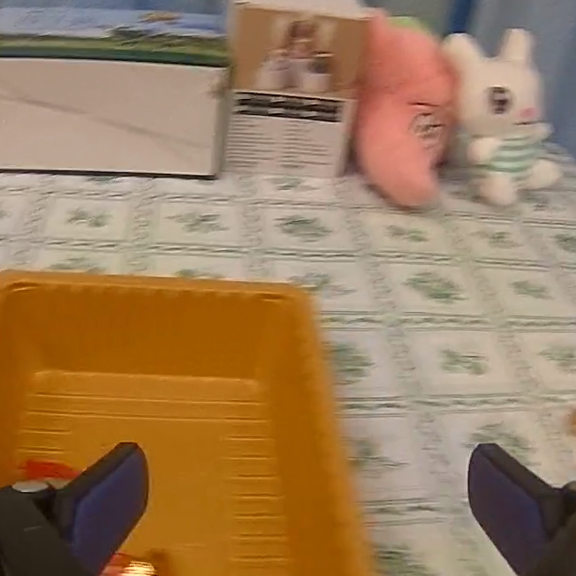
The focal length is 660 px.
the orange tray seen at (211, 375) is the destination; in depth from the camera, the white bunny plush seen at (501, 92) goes closer
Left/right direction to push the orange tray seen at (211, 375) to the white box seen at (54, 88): left.
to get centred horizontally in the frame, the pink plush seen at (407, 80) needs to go left.
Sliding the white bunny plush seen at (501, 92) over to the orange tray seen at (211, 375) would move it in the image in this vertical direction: down.
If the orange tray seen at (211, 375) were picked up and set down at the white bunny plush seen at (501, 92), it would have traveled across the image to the right.
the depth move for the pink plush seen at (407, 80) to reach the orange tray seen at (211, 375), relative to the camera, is closer
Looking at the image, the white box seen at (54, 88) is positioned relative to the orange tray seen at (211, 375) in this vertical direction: up.
